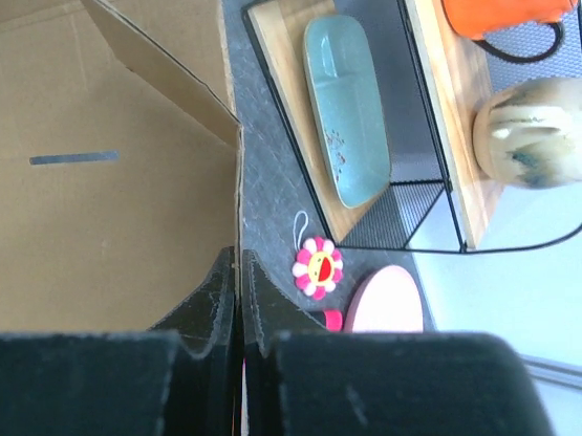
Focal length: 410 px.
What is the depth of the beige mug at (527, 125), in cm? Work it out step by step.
Real span ≈ 9.3 cm
Opposite edges: (527, 82), (527, 187)
Apparent span = 187 − 82 = 105 px
Distance = focal length × real span / apparent span = 410 × 9.3 / 105 = 36.3 cm
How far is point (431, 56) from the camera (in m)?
0.34
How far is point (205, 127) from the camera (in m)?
0.16
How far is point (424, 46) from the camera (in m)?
0.33
